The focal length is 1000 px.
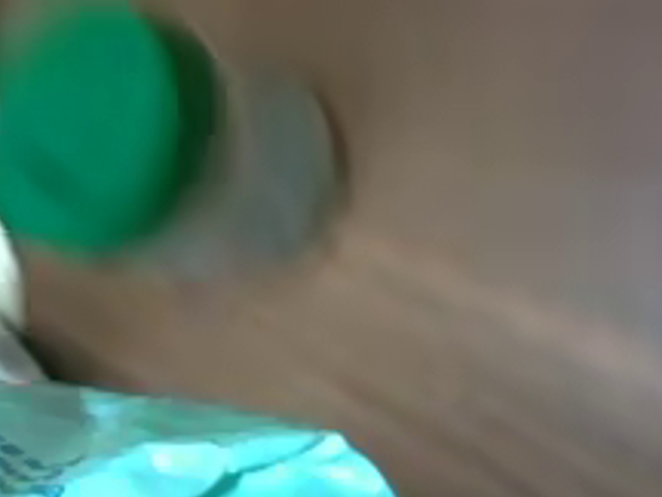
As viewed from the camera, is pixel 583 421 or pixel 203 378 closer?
pixel 583 421

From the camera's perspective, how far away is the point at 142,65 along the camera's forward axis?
0.729 feet

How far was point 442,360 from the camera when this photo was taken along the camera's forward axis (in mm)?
270

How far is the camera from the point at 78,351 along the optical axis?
331 millimetres

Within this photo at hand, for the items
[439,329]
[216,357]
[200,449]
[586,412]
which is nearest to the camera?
[200,449]

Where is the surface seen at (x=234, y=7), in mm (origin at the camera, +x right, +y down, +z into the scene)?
(-31, -74, 319)

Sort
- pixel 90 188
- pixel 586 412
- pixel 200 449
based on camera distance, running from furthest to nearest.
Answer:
pixel 586 412 > pixel 90 188 > pixel 200 449

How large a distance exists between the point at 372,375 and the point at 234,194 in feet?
0.215

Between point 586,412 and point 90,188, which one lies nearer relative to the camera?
point 90,188

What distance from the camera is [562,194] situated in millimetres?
263

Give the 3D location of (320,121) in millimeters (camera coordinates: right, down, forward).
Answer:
(-4, -34, 282)

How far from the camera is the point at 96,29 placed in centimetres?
23.1

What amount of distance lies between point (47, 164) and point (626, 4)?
0.141 m

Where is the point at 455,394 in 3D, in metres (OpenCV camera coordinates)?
(0.030, 0.037, 0.267)

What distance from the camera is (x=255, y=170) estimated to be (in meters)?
0.252

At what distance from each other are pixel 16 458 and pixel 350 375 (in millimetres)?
203

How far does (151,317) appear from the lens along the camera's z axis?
318 mm

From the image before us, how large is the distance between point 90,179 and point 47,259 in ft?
0.418

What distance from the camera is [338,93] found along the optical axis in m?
0.296

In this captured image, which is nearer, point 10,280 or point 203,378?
point 203,378

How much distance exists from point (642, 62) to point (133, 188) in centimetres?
12.1

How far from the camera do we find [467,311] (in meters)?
0.269

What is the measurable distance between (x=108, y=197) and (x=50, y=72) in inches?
1.47
